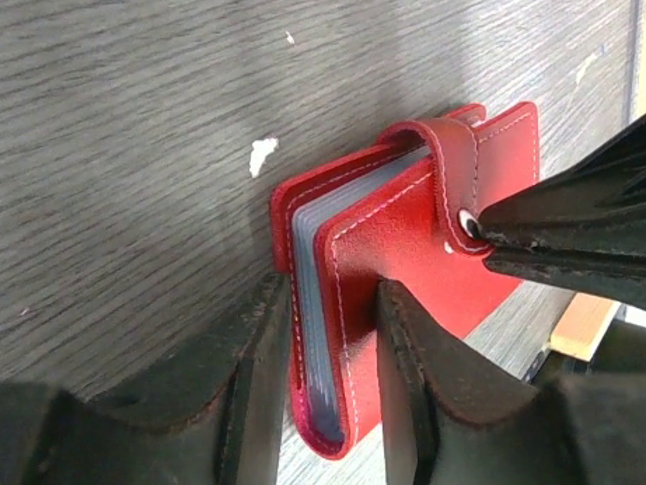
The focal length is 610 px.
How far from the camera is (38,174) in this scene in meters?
0.100

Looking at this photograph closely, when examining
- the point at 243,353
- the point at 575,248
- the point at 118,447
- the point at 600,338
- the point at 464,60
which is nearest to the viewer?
the point at 118,447

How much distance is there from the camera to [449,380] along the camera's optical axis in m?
0.082

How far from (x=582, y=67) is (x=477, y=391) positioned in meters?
0.273

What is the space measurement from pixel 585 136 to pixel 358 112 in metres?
0.216

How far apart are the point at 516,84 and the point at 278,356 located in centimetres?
16.9

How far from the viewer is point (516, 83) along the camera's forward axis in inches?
9.45

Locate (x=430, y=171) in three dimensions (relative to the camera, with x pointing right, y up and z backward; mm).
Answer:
(28, 18, -154)

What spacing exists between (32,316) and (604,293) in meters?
0.119

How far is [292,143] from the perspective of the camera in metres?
0.146

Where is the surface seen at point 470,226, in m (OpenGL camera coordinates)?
(0.040, 0.005, -0.165)

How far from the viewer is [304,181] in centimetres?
14.6

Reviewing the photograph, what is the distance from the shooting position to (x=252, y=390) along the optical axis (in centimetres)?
8.9

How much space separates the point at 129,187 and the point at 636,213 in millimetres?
101

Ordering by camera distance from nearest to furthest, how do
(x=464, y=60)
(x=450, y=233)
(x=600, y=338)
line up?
(x=450, y=233)
(x=464, y=60)
(x=600, y=338)

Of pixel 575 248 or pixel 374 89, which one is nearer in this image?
pixel 575 248

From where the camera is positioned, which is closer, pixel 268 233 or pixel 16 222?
pixel 16 222

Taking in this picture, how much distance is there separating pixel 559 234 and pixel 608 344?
275 mm

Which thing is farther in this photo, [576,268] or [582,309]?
[582,309]

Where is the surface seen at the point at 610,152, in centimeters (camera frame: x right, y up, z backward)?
(7.4, 2.3, -15.3)

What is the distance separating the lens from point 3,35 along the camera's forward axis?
0.297 ft

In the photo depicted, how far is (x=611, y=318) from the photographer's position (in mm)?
377

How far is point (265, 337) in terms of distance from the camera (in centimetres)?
10.4
